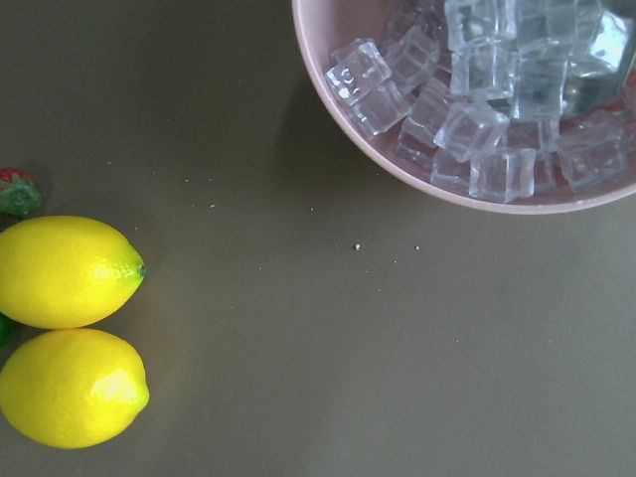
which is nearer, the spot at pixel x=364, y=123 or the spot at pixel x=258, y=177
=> spot at pixel x=364, y=123
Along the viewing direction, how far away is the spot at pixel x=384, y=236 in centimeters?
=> 29
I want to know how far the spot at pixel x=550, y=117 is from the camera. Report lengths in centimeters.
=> 20
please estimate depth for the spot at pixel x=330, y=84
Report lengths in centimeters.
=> 22
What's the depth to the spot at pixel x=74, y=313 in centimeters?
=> 26
